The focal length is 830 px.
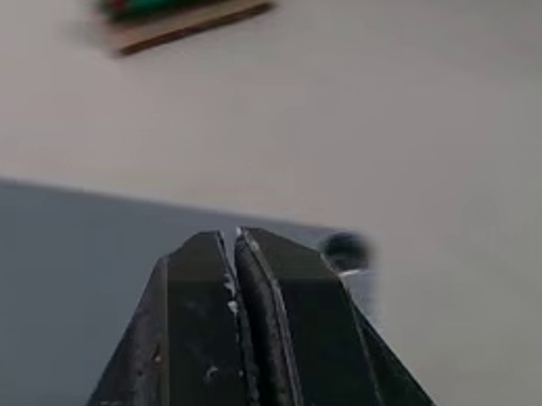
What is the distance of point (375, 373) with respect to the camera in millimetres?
70

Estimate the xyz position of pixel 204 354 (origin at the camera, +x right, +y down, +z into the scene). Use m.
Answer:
(-0.006, 0.013, 0.068)

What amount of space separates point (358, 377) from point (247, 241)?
2.1 cm

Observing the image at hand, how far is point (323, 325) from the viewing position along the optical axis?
0.237ft

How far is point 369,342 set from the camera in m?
0.073

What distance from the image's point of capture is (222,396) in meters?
0.065

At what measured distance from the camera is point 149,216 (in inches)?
5.42

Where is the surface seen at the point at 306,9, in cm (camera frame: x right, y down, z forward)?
(1.0, -6.0, 25.7)

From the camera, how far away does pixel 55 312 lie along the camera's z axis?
0.127 metres

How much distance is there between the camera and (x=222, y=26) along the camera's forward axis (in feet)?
0.820

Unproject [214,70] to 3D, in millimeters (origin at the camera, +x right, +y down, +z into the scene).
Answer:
(-17, -39, 239)

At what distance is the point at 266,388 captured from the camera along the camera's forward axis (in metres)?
0.069

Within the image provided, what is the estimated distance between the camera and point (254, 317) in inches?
2.99
